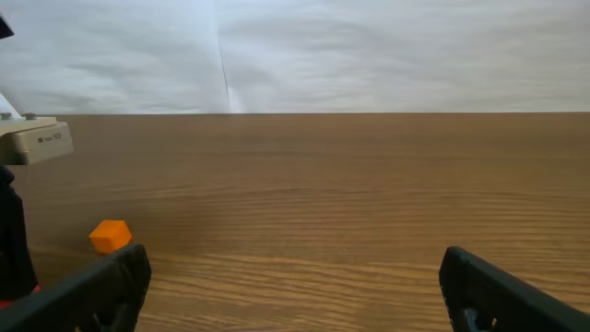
Operator: Estimate the straight-line distance from the gripper tips to the orange cube.
A. 30.3 cm
B. 17.6 cm
Robot: A
